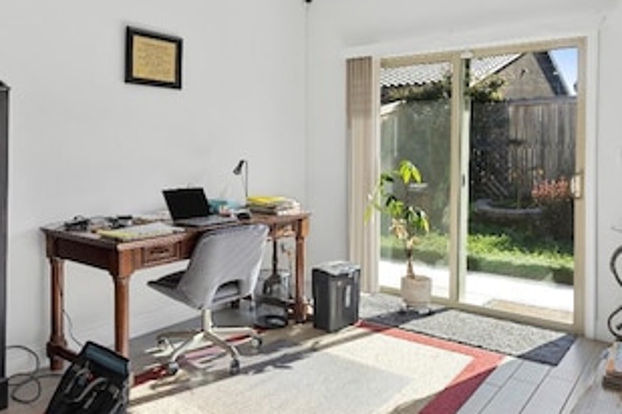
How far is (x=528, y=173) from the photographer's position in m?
3.83

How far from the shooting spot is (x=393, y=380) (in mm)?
3011

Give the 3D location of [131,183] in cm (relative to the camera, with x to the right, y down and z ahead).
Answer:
(-116, -17, 349)

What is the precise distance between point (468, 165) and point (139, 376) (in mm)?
2685

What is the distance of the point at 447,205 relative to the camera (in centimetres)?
422

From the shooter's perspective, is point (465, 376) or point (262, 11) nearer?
point (465, 376)

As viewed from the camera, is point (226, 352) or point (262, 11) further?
point (262, 11)

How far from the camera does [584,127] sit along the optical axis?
138 inches

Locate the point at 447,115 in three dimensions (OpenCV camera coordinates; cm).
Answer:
(108, -74, 416)

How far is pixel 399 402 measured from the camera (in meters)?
2.78

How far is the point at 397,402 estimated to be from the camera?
278 centimetres

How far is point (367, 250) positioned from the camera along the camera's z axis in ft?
14.9

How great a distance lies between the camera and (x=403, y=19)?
418 cm

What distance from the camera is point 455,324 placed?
12.7ft

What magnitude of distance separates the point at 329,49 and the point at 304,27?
349mm

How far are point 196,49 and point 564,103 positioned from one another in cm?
263

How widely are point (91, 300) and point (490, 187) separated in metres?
2.85

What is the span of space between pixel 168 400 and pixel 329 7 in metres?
3.39

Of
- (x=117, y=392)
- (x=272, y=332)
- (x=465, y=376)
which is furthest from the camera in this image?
(x=272, y=332)

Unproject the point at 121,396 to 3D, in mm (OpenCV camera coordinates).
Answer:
(-848, 835, 2540)

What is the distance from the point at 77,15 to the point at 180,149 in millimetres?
1108

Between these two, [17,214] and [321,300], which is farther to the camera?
[321,300]

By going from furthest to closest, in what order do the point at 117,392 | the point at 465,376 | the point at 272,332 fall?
the point at 272,332
the point at 465,376
the point at 117,392
